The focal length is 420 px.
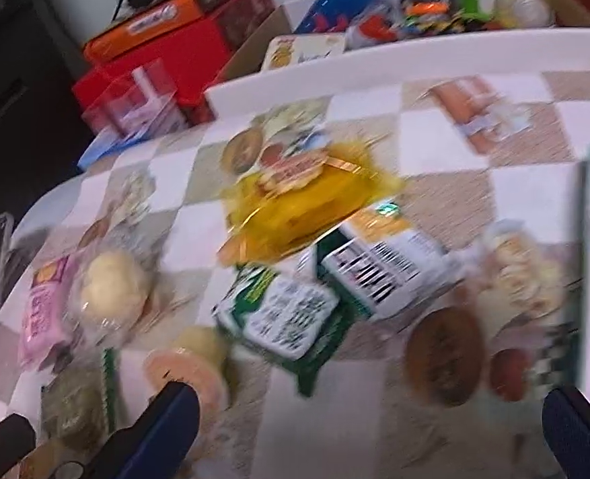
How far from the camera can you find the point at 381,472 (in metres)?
0.16

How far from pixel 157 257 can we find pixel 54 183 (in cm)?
42.2

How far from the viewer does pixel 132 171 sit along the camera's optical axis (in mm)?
406

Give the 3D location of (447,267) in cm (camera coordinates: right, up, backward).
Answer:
(7.4, -1.3, -19.3)

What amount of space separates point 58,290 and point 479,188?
322 mm

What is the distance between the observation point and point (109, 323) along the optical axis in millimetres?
245

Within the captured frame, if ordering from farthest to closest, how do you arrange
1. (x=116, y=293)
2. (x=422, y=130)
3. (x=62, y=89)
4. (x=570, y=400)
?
(x=62, y=89), (x=422, y=130), (x=116, y=293), (x=570, y=400)

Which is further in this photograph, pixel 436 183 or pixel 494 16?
pixel 494 16

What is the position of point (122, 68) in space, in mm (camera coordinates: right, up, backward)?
(-271, 258, -559)

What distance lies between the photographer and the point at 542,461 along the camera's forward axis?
0.13 m

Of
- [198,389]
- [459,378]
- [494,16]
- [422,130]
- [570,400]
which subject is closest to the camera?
[570,400]

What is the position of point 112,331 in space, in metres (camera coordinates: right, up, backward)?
(-0.119, -0.056, -0.245)

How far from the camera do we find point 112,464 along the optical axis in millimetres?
72

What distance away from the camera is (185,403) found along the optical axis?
10.0cm

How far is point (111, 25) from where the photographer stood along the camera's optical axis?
1.822 ft

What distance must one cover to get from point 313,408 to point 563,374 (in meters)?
0.12

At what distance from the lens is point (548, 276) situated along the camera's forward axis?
0.606 ft

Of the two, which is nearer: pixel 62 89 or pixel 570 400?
pixel 570 400

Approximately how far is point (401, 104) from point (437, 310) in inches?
7.30

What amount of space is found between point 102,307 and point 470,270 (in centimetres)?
22.6

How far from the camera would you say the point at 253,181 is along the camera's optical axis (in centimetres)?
24.9

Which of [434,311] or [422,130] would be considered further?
[422,130]

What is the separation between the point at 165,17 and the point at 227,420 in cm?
51.7
